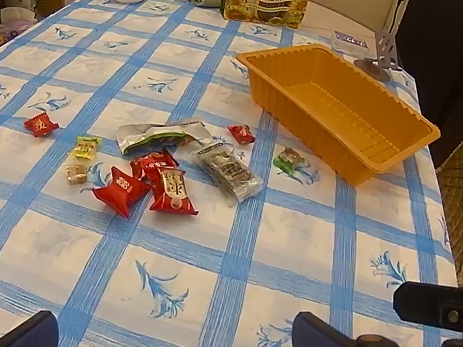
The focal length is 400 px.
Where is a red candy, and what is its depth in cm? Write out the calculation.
Location: (157, 159)
Edge pixels: (133, 172), (172, 156)
Apparent span = sqrt((172 - 133)^2 + (172 - 156)^2) = 42 px
Physical span ≈ 5.0 cm
Depth = focal length * physical span / apparent span = 400 * 5.0 / 42 = 47.6 cm
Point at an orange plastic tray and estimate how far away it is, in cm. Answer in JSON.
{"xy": [350, 121], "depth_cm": 59.9}
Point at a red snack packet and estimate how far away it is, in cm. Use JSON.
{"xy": [125, 191], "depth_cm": 40.8}
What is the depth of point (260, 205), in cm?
45.3
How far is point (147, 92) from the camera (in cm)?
57.8
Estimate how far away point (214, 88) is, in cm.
60.6
